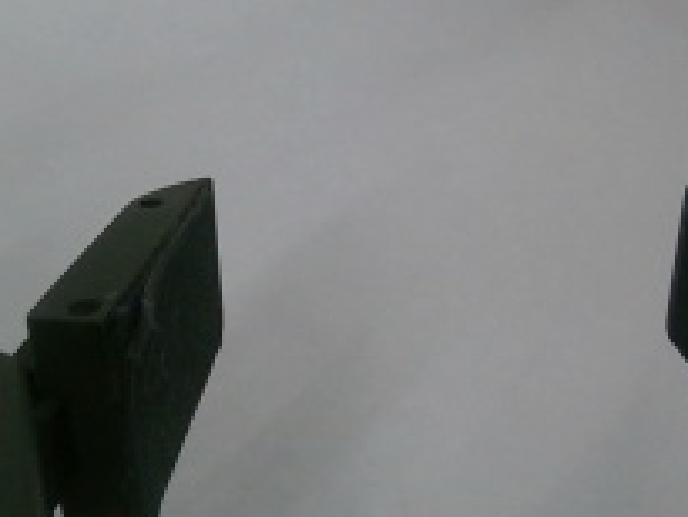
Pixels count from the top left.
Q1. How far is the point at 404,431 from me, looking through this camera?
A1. 16.8 cm

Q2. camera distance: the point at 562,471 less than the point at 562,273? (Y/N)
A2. Y

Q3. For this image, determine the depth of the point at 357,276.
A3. 18.6 cm

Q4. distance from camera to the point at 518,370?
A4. 18.3 cm

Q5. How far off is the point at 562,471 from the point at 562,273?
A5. 5.6 cm

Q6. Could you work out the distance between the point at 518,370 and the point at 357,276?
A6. 4.7 cm

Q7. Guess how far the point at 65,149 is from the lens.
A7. 18.5 cm

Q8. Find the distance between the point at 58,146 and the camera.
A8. 18.5 cm

